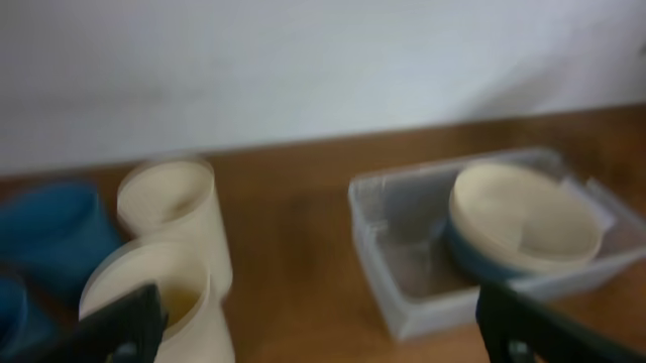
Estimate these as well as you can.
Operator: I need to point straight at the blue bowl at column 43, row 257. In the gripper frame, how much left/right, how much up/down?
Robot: left 235 mm and down 104 mm
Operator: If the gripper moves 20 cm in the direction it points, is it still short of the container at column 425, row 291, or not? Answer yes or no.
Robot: yes
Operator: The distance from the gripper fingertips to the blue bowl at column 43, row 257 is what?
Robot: 295 mm
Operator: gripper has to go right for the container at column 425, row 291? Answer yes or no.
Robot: yes
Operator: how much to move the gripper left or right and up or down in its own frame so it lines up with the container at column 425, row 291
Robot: right 130 mm and down 240 mm
